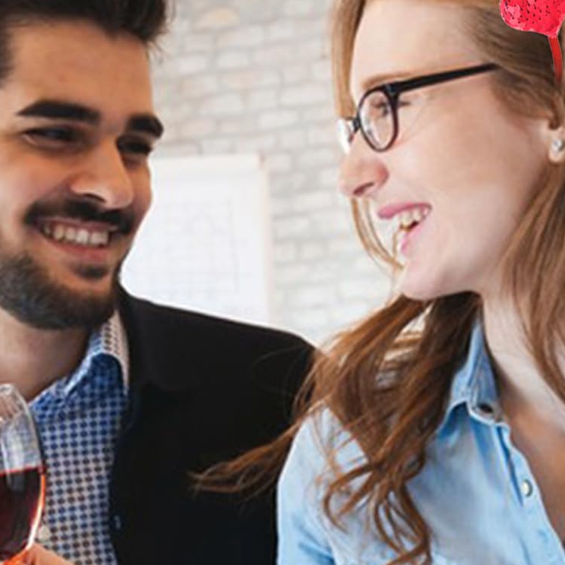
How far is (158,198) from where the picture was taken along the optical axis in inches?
207

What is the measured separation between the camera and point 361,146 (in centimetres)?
137

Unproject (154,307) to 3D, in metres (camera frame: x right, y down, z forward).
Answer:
(-0.15, 0.03, 1.73)

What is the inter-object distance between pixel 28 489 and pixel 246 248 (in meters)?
3.98

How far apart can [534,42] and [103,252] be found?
1.72ft

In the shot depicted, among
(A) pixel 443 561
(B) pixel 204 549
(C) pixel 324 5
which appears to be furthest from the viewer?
(C) pixel 324 5

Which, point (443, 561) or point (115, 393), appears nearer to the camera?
point (443, 561)

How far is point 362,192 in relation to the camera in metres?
1.37

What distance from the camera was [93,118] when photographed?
5.10 feet

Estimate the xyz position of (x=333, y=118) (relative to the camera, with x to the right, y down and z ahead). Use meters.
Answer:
(0.22, -0.72, 6.32)

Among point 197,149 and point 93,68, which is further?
point 197,149

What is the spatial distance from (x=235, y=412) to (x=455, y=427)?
13.3 inches

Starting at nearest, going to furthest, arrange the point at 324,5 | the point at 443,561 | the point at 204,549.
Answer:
the point at 443,561 → the point at 204,549 → the point at 324,5

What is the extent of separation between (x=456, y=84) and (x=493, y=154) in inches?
2.8

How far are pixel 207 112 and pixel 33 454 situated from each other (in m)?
5.57

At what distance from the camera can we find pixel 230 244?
16.9 feet

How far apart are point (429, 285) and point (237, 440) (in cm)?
39

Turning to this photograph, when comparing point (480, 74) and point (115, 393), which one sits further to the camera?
point (115, 393)

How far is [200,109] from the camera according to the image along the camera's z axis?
6654 millimetres

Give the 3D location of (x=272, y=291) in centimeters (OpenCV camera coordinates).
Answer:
(-4, 3, 512)

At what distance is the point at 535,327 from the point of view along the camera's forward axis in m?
1.31

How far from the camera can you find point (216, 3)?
6611 mm

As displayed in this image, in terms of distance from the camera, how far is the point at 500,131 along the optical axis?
4.29 ft
